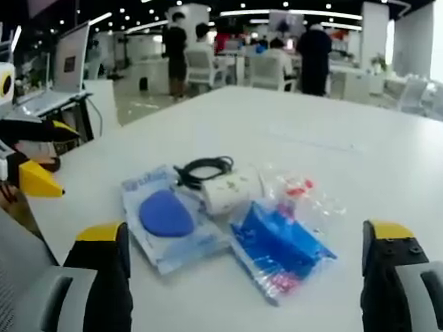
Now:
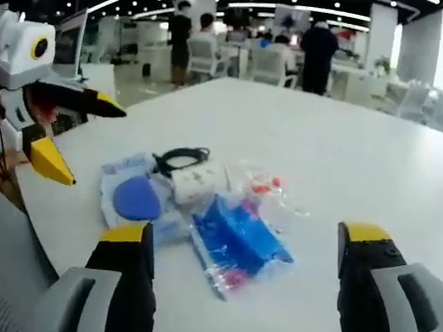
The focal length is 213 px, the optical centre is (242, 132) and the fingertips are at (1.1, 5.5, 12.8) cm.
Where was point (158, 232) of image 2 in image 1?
[195, 246]
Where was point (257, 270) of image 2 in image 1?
[308, 271]
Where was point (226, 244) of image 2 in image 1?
[268, 250]
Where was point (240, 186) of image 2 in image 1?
[272, 192]
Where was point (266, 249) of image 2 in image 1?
[309, 249]
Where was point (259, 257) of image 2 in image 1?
[309, 257]
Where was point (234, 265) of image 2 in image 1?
[281, 270]
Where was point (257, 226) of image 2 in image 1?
[295, 229]
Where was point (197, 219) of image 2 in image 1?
[235, 229]
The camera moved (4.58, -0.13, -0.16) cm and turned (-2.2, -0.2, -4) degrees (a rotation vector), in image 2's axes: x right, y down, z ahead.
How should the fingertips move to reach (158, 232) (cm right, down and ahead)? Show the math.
In image 1: (195, 246)
Lens distortion: too large to triangulate
Depth ≈ 24.9 cm
Right of the camera ≈ -11.4 cm
Down from the camera ≈ 13.5 cm
Offset = (right, down, depth) − fingertips = (-11.4, 13.5, 24.9) − (1.1, 5.5, 12.8) = (-12.5, 8.0, 12.1) cm
Would the fingertips close on that exact spot? no
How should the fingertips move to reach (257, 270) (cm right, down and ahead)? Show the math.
In image 1: (308, 271)
Lens distortion: too large to triangulate
Depth ≈ 19.8 cm
Right of the camera ≈ 1.6 cm
Down from the camera ≈ 15.1 cm
Offset = (right, down, depth) − fingertips = (1.6, 15.1, 19.8) − (1.1, 5.5, 12.8) = (0.5, 9.6, 7.0) cm
Would the fingertips close on that exact spot? no
